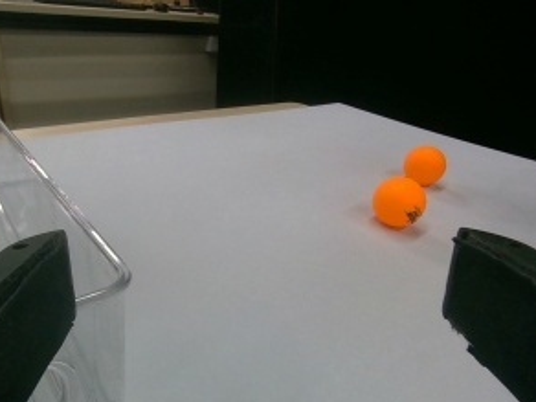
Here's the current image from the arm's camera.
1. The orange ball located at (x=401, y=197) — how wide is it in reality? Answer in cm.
3.8 cm
